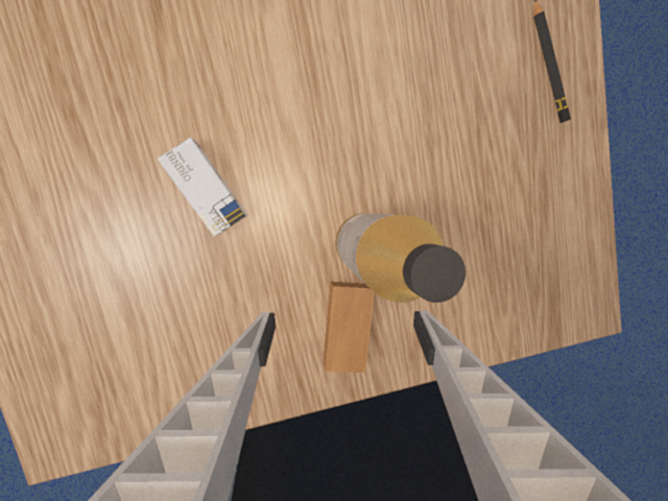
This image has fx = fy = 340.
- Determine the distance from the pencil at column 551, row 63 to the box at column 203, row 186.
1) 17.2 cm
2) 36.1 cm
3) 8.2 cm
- 2
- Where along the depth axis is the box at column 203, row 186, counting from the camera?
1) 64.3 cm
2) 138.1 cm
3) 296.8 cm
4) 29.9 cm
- 4
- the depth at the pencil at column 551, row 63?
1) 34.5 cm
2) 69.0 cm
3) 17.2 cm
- 1
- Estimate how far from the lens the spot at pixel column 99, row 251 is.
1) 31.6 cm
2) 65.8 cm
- 1
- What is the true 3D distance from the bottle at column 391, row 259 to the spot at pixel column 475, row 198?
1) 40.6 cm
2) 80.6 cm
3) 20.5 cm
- 3
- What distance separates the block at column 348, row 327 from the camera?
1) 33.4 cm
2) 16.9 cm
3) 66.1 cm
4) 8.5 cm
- 1
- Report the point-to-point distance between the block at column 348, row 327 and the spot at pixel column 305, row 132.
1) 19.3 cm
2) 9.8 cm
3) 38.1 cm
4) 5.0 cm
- 1
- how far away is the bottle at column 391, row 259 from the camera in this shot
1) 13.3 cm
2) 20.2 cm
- 2
